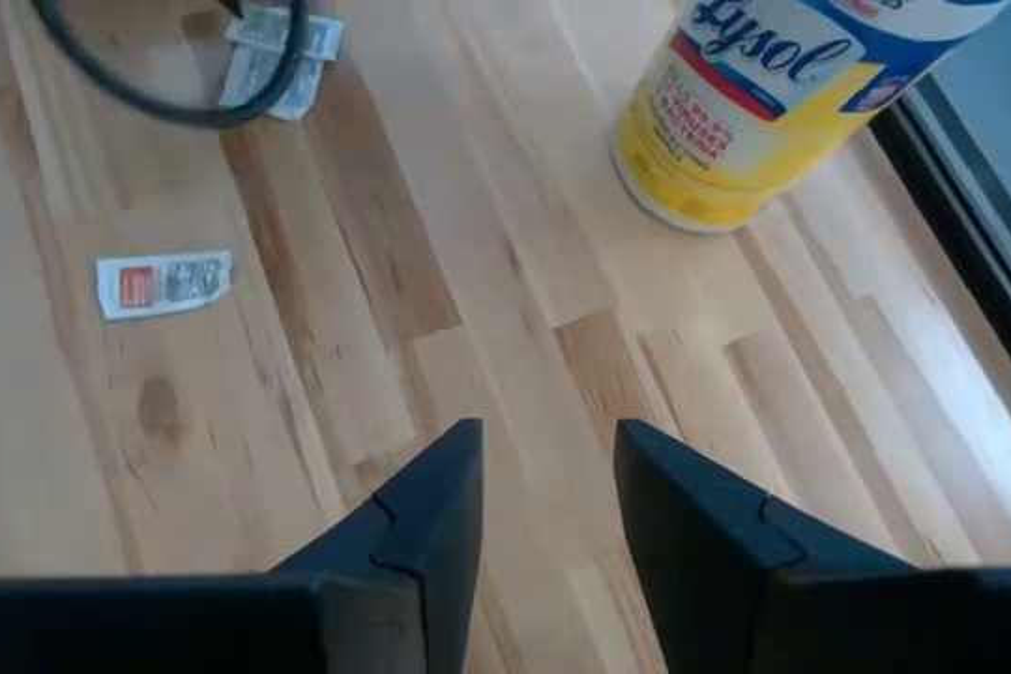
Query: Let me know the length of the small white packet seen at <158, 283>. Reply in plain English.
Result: Tip to tip, the small white packet seen at <158, 283> measures about 2.4 inches.
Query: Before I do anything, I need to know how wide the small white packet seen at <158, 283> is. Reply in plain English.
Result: For the small white packet seen at <158, 283>, the width is 1.2 inches.
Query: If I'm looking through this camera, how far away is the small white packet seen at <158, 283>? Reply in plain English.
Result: Seen from the camera, the small white packet seen at <158, 283> lies at a depth of 11.9 inches.
